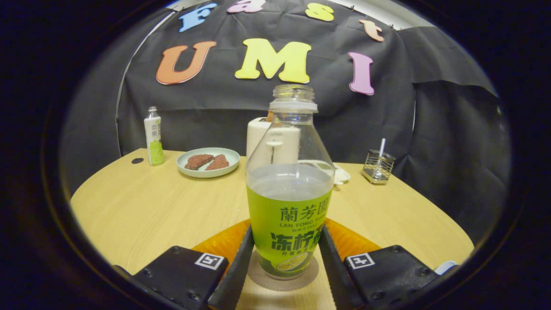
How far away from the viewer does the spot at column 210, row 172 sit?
0.373 m

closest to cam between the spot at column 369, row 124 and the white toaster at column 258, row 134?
the white toaster at column 258, row 134

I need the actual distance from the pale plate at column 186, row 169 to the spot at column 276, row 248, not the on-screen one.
0.363 m

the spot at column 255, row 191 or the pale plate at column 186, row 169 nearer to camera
the spot at column 255, row 191

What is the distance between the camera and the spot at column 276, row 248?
0.097 m

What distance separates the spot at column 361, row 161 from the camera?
0.713 m

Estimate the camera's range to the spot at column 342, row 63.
0.550 m

